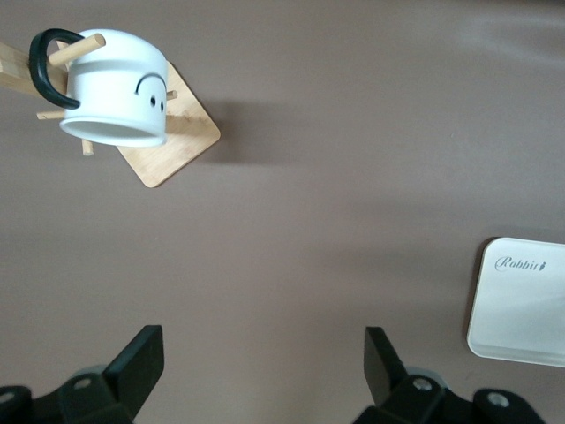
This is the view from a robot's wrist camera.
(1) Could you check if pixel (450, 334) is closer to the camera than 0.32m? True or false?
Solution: False
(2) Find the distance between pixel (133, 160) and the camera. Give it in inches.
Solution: 23.1in
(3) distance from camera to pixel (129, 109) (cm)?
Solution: 27.8cm
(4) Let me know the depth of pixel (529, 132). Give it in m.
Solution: 0.573m
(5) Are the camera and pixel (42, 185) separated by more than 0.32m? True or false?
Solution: True
